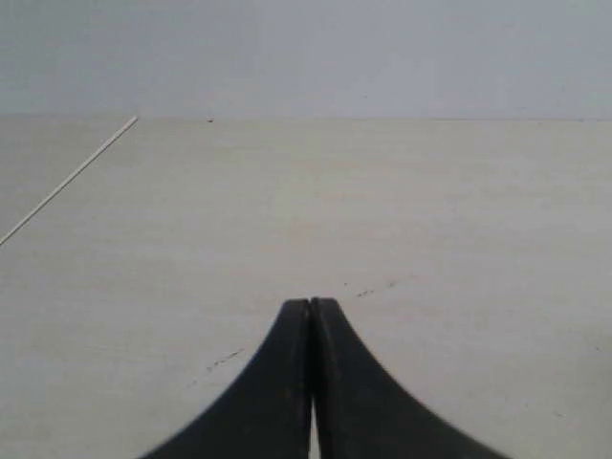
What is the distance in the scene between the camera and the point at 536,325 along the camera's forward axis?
31.2cm

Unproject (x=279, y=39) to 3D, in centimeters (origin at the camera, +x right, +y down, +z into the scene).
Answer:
(-2.9, -19.9, 55.7)

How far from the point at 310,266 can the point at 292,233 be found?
0.047m

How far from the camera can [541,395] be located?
27.0 centimetres

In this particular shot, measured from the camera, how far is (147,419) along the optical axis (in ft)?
0.892

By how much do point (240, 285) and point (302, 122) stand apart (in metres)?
0.306

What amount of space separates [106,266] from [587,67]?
0.541 m

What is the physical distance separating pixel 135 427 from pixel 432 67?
47.2cm

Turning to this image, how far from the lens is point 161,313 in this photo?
341 millimetres

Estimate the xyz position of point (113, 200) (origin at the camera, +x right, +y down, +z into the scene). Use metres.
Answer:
(-0.192, -0.008, 0.477)

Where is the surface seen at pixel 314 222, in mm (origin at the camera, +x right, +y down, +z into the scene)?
(9, 13, 425)

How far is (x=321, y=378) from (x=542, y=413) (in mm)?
230

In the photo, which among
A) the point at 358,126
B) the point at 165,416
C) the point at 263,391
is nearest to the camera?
the point at 263,391

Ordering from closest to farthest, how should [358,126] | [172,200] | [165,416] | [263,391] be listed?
[263,391] → [165,416] → [172,200] → [358,126]

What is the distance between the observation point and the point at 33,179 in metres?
0.522

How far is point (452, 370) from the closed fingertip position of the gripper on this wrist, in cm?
20.0

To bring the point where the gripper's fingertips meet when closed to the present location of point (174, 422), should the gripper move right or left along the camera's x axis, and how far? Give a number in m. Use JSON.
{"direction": "left", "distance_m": 0.075}

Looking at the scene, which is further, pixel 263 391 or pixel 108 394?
pixel 108 394

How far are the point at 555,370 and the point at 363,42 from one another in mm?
397

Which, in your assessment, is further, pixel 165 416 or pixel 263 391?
pixel 165 416

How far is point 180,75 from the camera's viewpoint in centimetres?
60.4

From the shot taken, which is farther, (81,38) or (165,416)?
(81,38)

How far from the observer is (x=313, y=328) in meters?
0.099

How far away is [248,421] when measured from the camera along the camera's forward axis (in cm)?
6.7

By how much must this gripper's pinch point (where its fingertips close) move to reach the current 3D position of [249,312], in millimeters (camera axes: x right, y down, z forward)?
(-41, 42, 217)

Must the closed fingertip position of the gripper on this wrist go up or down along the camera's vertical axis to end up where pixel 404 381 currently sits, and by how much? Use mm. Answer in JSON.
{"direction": "down", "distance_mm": 71}

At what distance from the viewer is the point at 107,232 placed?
430 millimetres
